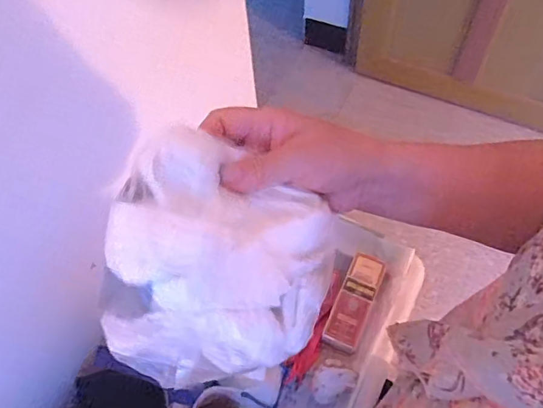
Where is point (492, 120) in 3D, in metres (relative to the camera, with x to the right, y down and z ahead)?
(0.764, -0.287, 1.638)

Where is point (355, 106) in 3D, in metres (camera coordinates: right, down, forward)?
(0.303, -0.350, 1.706)

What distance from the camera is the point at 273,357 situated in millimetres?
279

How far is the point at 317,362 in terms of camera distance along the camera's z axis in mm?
900

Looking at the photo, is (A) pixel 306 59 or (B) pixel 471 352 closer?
(B) pixel 471 352

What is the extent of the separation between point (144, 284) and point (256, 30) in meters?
1.690

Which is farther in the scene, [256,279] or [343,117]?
[343,117]

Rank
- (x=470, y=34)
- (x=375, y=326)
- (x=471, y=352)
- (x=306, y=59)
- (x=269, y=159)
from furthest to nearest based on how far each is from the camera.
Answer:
(x=306, y=59) > (x=470, y=34) > (x=375, y=326) > (x=269, y=159) > (x=471, y=352)

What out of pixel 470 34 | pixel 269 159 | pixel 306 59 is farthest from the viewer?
pixel 306 59

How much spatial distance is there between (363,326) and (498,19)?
119.7 cm

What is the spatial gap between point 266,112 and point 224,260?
4.25 inches

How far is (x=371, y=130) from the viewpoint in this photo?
170.1cm

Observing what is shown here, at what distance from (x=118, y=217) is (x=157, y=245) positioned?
0.027 metres

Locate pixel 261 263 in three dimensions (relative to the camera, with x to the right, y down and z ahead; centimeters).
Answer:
(-0.6, 3.5, 27.8)

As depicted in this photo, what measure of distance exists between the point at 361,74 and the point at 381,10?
24.1cm

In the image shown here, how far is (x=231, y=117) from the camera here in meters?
0.314

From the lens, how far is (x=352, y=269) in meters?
0.952

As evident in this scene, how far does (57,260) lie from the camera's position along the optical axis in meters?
0.710

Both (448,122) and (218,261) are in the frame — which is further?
(448,122)

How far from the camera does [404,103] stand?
5.590 ft

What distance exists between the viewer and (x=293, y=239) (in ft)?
0.954

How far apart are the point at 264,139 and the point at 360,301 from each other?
0.681m

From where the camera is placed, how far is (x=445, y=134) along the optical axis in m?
1.663
